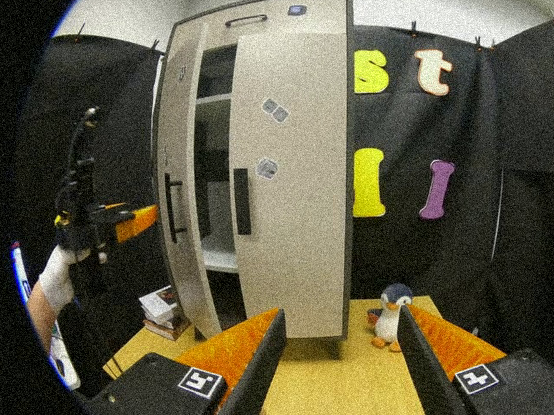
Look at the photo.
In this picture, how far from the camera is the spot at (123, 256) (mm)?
From the look of it, the spot at (123, 256) is 1088 mm from the camera.
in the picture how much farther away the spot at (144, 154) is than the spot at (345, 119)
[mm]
The range offset of the spot at (144, 154) beyond the spot at (345, 119) is 677 mm.
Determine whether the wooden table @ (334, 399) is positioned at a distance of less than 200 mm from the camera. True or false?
False
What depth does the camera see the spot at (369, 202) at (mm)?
The distance from the camera to the spot at (369, 202) comes out to 983 mm.
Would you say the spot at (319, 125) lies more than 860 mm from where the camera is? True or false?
False
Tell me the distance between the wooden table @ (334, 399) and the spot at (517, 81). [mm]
Between the wooden table @ (334, 399) and the spot at (517, 81), the distance is 1490 mm.
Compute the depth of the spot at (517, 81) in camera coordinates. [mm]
Seen from the camera, the spot at (517, 81) lies at a depth of 585 mm.
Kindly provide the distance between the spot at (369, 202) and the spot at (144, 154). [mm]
distance from the spot at (369, 202) to the spot at (144, 154) is roughly 1095 mm
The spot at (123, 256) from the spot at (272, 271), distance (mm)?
The spot at (123, 256) and the spot at (272, 271) are 968 mm apart.
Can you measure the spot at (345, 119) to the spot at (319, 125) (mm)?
The straight-line distance between the spot at (345, 119) and the spot at (319, 125) is 52 mm.
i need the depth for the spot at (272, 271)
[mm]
The range from the camera to the spot at (272, 271) is 522 mm.
